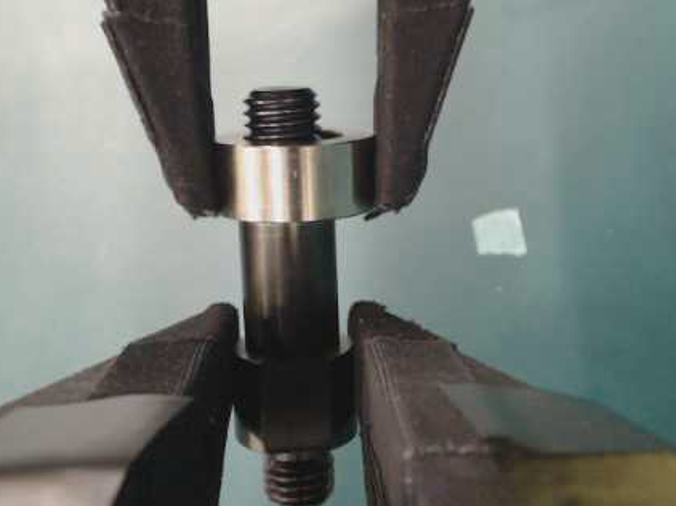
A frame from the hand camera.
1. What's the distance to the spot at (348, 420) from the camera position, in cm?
Roughly 15.6 cm from the viewpoint.
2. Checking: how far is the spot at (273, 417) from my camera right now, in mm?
That's 153 mm.
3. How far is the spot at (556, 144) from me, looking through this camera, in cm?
The depth is 21.6 cm.
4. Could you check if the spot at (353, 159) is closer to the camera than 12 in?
yes
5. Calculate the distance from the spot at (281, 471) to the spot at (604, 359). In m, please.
Estimated: 0.076 m.
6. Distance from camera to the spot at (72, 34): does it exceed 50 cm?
no
